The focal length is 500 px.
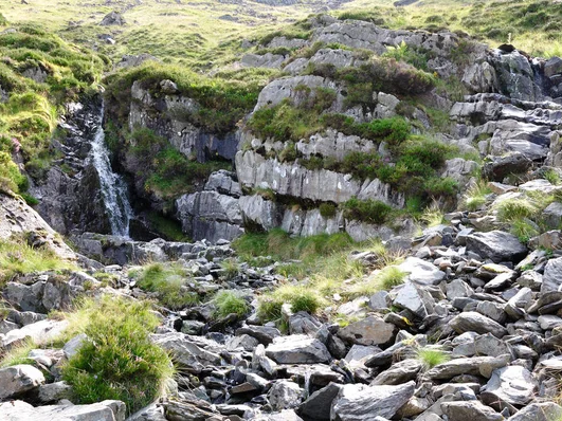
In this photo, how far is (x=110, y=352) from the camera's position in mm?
6596

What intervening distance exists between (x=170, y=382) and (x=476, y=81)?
26233mm

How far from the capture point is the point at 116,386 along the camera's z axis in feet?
20.8

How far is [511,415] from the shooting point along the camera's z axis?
506 centimetres

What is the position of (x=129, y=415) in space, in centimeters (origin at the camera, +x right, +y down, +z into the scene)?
(-188, 255, 624)

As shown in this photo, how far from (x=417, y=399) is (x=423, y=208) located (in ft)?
47.8

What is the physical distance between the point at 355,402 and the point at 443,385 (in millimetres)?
1047

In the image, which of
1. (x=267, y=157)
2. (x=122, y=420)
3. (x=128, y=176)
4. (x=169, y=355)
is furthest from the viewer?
(x=128, y=176)

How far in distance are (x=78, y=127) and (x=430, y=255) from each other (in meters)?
31.2

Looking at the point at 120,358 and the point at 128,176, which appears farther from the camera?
the point at 128,176

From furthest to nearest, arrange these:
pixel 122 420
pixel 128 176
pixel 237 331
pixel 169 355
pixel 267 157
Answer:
pixel 128 176, pixel 267 157, pixel 237 331, pixel 169 355, pixel 122 420

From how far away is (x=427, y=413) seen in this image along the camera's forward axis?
5372mm

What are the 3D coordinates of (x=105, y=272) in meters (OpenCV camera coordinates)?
(-6.26, 2.21, 17.89)

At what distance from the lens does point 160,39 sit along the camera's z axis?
76.8 metres

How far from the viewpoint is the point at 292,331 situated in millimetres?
9709

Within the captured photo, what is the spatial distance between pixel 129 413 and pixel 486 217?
9462mm

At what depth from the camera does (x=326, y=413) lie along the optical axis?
6225mm

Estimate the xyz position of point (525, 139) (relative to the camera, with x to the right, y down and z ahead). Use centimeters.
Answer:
(971, -284, 1977)

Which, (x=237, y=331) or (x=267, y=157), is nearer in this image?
(x=237, y=331)

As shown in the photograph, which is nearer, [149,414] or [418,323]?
[149,414]

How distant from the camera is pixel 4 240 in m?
18.8

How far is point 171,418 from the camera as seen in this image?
620 centimetres

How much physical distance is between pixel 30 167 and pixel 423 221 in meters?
23.1
